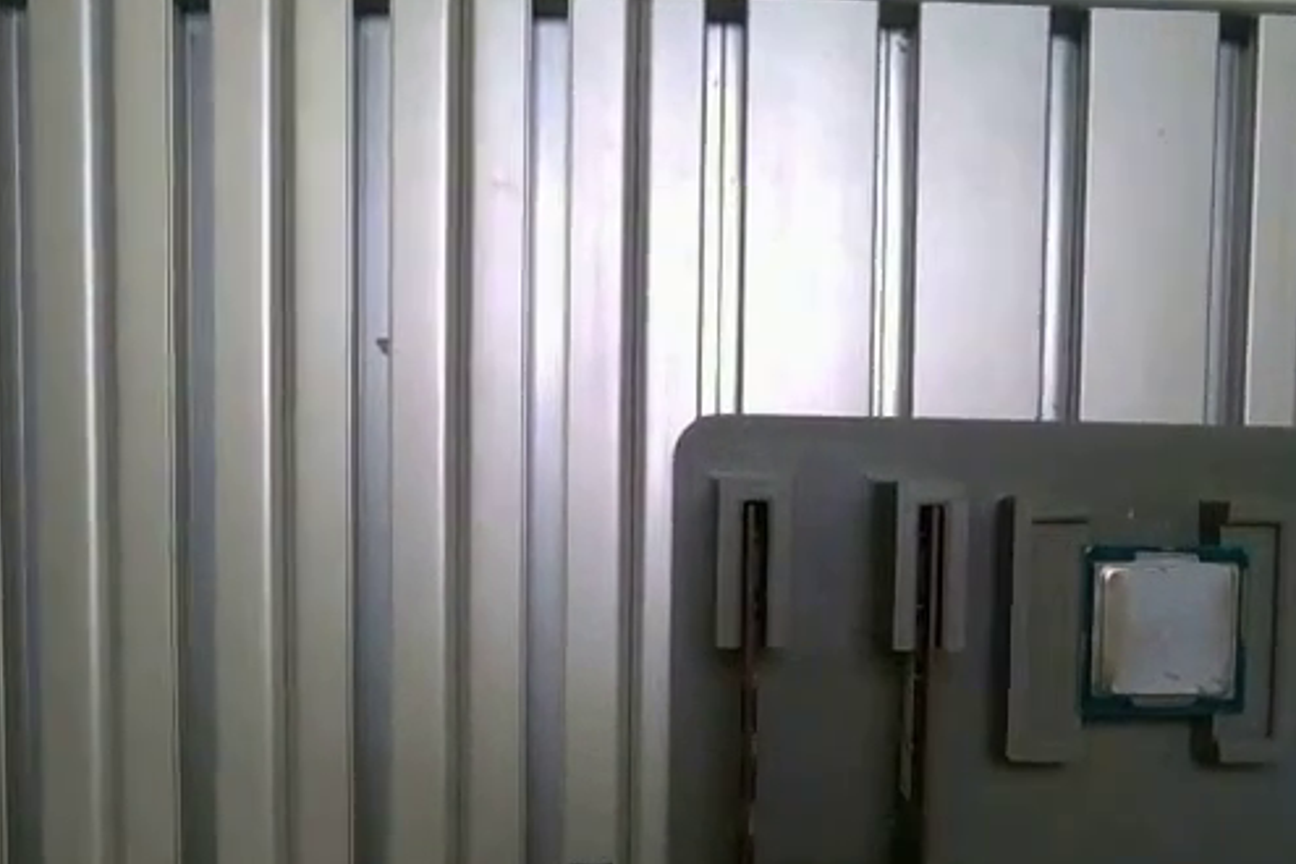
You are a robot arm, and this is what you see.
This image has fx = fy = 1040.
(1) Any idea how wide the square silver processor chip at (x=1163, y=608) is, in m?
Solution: 0.032 m
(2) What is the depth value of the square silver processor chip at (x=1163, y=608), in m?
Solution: 0.221 m
